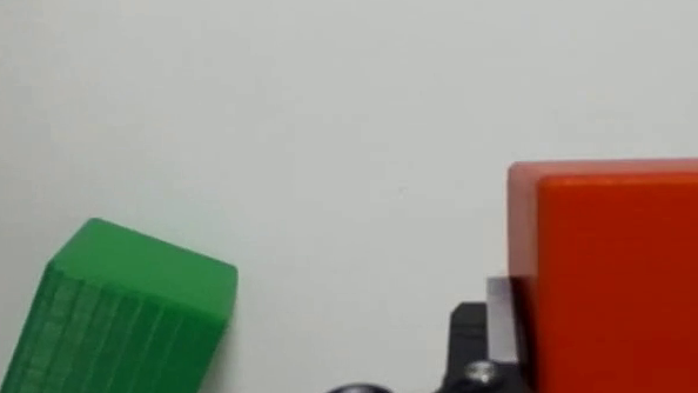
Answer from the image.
Tell me which of the orange cube at (683, 310) and the green cube at (113, 345) sits nearer to the lens.
A: the green cube B: the orange cube
B
Next, the distance between the surface at (274, 215) and the surface at (660, 193).
A: 0.302 meters B: 0.170 meters C: 0.536 meters D: 0.951 meters
B
I'd like to know the distance between the green cube at (113, 345) and the orange cube at (683, 310).
A: 0.332 meters B: 0.078 meters C: 0.161 meters D: 0.038 meters
C
Measure how far the surface at (545, 93) and the surface at (592, 345) are from each other.
A: 0.096 meters B: 0.157 meters C: 0.258 meters
B
Which is at less depth: the surface at (592, 345) or the surface at (274, 215)?
A: the surface at (274, 215) B: the surface at (592, 345)
B
